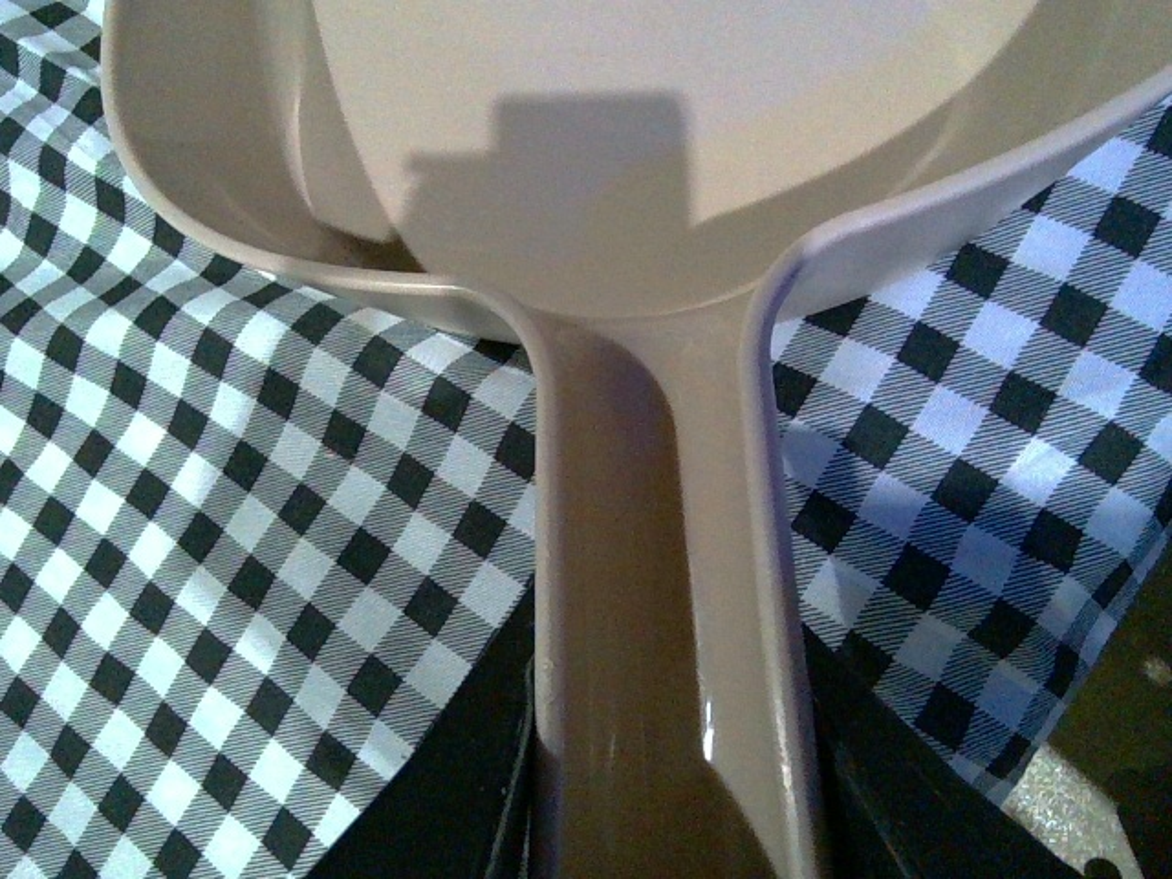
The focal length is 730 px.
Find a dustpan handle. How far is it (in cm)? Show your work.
Position in the image: (672, 713)
Endpoints: (537, 590), (791, 586)
Size in pixels = √((791 − 537)² + (590 − 586)²) = 254 px
Real size ≈ 2.7 cm
Distance from the camera = focal length × real size / size in pixels = 730 × 2.7 / 254 = 7.8 cm
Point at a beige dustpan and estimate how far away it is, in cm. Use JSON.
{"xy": [599, 173], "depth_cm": 17.3}
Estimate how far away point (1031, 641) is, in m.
0.143
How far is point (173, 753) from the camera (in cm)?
17.3
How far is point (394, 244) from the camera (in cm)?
17.9
